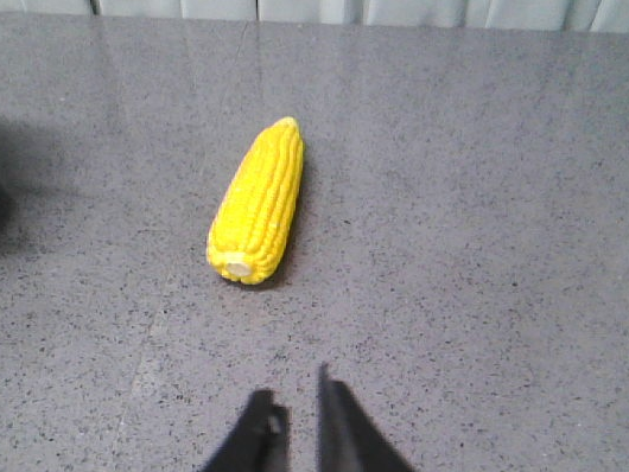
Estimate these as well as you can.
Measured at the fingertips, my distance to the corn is 25.8 centimeters.
